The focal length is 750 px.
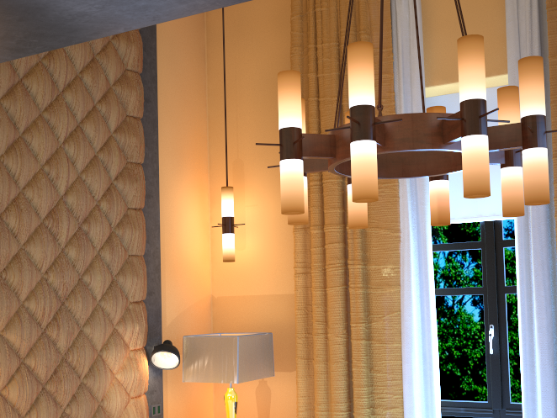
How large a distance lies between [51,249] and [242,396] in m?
2.01

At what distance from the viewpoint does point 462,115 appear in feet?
8.25

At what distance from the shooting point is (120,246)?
14.8 ft

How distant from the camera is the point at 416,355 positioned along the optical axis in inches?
183

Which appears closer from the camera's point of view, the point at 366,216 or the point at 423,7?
the point at 366,216

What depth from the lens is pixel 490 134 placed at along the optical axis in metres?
2.82

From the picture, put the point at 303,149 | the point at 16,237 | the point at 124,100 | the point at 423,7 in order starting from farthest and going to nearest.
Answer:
the point at 423,7
the point at 124,100
the point at 16,237
the point at 303,149

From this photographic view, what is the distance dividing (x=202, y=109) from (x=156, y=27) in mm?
764

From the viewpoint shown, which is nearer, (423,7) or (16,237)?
(16,237)

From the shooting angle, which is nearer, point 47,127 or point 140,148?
point 47,127

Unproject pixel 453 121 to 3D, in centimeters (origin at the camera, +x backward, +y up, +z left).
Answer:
(-262, 30, -60)

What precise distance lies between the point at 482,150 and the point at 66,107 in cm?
255

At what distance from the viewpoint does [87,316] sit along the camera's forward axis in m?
4.18

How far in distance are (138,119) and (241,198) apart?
105 centimetres

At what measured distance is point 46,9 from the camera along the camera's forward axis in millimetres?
1266

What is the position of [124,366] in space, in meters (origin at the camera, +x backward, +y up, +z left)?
(-4.56, -0.98, 0.96)

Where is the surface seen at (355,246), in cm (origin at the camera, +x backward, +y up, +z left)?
(-483, -24, -50)

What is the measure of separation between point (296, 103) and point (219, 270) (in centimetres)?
288

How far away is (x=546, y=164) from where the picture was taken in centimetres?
271

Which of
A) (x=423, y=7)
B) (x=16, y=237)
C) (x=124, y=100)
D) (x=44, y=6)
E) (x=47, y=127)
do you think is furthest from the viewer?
(x=423, y=7)

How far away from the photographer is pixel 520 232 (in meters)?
4.48

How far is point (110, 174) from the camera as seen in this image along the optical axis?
4.51 m

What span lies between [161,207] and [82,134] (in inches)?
36.9
